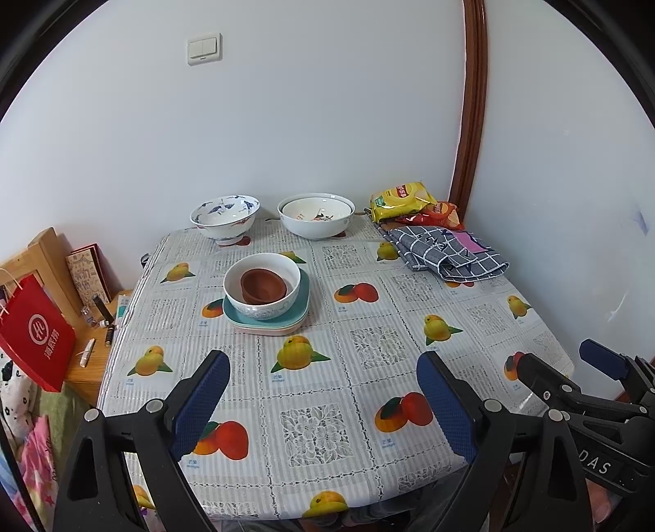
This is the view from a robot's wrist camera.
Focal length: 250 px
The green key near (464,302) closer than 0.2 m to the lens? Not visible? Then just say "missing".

missing

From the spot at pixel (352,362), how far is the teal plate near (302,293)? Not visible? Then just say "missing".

approximately 0.135 m

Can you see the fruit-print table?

yes

